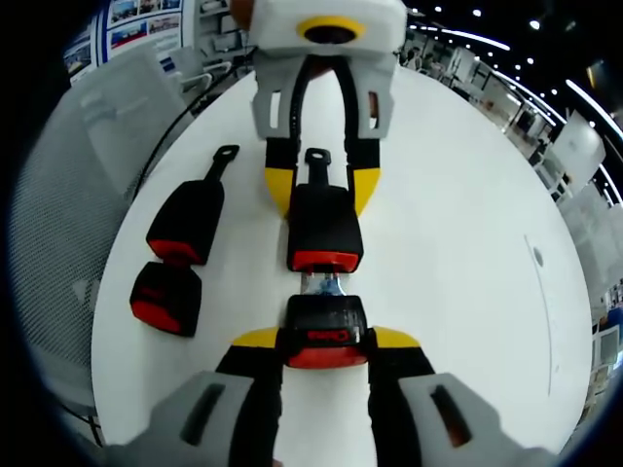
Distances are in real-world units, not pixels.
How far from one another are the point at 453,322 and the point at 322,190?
0.162 m

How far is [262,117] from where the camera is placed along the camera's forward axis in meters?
0.115

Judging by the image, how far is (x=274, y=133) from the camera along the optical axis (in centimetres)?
12.2

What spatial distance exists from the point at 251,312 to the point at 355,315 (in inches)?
2.78

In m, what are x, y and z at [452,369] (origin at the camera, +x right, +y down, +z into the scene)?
(0.112, 0.110, 0.119)

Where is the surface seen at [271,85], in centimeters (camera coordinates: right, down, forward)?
(-3.0, -9.8, 10.2)

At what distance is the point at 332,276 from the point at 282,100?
12.3 centimetres

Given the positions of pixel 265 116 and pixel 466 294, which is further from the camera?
pixel 466 294

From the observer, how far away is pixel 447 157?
287 mm

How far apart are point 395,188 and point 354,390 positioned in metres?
0.201

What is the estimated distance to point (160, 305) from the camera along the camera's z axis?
0.310ft

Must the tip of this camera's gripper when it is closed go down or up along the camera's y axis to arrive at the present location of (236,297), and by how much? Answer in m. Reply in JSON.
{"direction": "up", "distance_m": 0.020}

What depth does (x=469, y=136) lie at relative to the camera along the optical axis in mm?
397

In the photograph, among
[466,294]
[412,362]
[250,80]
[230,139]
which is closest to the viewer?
[412,362]

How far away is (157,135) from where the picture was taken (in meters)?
0.207

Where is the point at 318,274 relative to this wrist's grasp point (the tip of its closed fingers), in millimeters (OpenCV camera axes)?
(-3, -37, 15)

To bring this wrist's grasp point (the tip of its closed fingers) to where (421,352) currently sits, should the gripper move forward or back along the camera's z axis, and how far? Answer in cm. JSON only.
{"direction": "back", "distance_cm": 5.4}

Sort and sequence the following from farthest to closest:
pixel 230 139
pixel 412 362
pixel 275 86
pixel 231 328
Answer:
pixel 230 139 > pixel 231 328 > pixel 275 86 > pixel 412 362

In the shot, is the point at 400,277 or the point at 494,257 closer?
the point at 400,277

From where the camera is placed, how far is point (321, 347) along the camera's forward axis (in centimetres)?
10.1

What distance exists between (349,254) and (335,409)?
4.26 inches

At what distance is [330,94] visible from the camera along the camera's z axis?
0.355 m

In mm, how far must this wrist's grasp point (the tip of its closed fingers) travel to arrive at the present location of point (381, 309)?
48

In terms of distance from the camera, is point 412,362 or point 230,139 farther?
point 230,139

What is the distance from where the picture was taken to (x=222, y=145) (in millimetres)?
224

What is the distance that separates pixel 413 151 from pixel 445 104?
1.886 feet

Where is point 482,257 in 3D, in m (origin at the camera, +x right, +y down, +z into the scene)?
(0.191, 0.022, 0.183)
